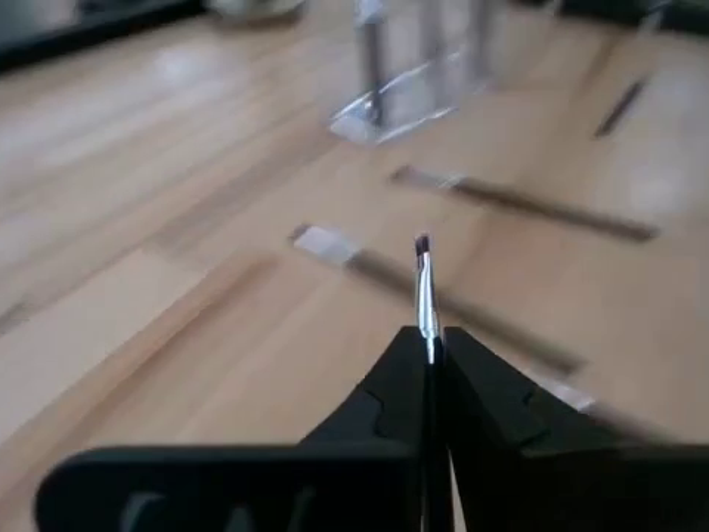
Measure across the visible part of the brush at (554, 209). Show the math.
Real span ≈ 14.4 cm
Endpoints: (398, 170), (654, 235)
Span in the image = √((654 - 398)² + (235 - 170)²) = 264 px
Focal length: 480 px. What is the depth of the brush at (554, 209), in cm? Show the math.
Depth = focal length × real span / span in the image = 480 × 14.4 / 264 = 26.2 cm
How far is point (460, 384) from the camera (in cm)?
8.3
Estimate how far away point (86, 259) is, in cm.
21.4
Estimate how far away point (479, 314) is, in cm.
20.2
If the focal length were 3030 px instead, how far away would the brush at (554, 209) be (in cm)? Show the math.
Depth = focal length × real span / span in the image = 3030 × 14.4 / 264 = 165.3 cm
